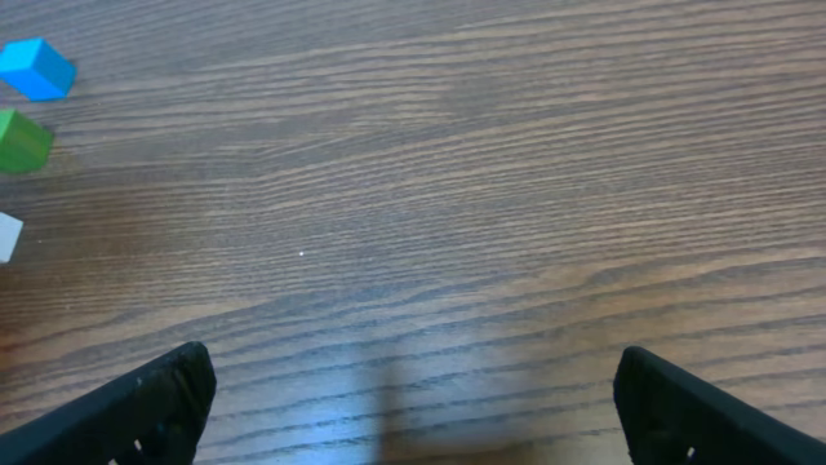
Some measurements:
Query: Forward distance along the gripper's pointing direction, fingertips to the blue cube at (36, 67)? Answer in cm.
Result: 21.6 centimetres or so.
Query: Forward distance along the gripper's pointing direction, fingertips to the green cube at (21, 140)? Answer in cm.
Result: 17.1 centimetres or so.
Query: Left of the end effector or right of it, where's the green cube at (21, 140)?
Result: Should be left.
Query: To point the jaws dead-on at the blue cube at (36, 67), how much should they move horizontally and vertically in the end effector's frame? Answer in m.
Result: Move the gripper 0.248 metres left and 0.041 metres up.
